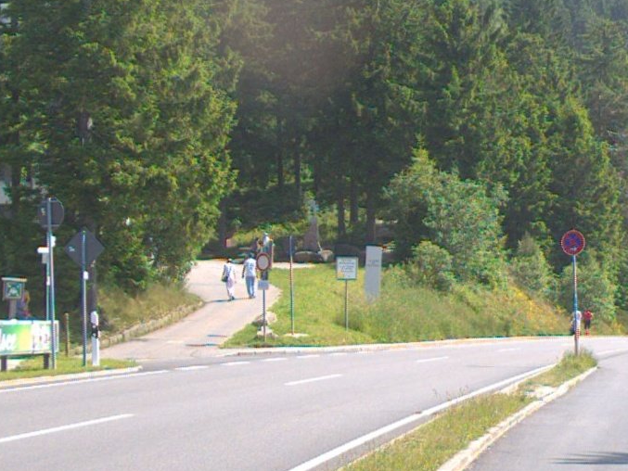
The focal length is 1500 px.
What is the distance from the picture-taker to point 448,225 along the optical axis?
7943 cm

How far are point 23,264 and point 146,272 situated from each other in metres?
6.03

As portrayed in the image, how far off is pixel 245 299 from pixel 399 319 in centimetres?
639

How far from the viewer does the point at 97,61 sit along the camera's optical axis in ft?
154

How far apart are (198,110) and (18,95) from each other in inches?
590

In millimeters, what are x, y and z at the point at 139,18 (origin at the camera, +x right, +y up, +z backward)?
(-5296, 6382, -47770)

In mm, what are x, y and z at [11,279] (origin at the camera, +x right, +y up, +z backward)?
(-9278, -1342, -48240)

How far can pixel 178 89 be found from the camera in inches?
1906

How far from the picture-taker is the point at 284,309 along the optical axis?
194 feet

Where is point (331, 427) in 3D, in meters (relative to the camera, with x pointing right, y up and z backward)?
(0.21, -2.19, -17.94)

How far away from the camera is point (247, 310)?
59.7 m

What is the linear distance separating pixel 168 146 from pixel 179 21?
202 inches

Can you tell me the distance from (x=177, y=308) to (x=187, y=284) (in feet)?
13.0

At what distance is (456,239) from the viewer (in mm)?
78996

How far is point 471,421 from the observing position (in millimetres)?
16600

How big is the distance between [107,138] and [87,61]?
11.8ft

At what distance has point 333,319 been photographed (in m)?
59.1

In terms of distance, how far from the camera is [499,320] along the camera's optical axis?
78965 millimetres
